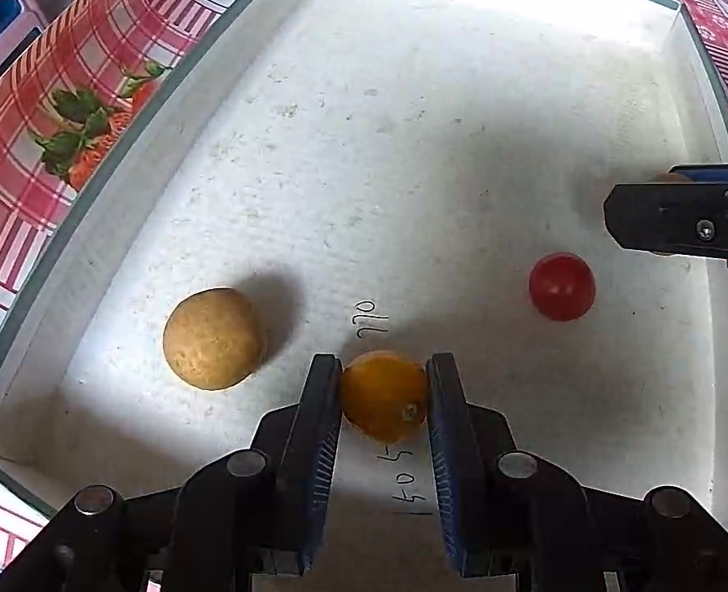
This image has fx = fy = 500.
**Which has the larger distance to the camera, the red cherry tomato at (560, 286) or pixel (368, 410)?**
the red cherry tomato at (560, 286)

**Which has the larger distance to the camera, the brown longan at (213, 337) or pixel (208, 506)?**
the brown longan at (213, 337)

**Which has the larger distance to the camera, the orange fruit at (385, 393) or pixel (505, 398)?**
pixel (505, 398)

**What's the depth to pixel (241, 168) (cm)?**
17 centimeters

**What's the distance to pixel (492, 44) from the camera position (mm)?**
213 millimeters

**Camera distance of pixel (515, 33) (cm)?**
22 centimeters

